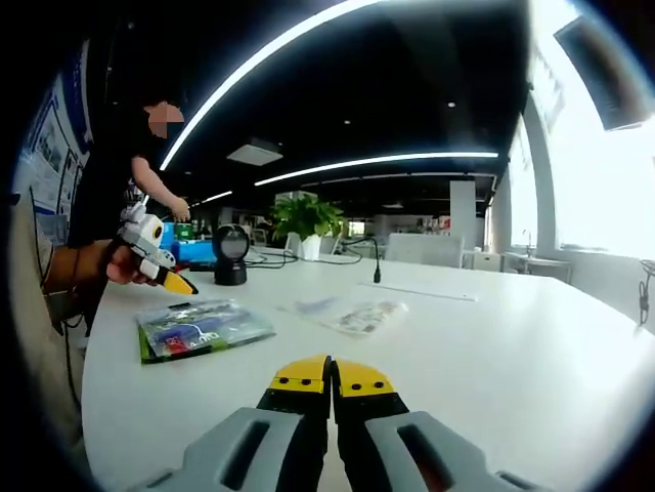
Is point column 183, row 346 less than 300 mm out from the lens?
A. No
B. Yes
B.
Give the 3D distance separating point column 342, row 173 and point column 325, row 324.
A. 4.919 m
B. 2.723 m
A.
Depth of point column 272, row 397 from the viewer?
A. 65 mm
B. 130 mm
A.
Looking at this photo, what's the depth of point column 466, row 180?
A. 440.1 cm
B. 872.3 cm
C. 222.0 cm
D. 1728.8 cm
A.
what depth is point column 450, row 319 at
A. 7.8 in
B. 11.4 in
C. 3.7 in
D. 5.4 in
B.
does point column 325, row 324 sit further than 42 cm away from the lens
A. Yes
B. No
B.
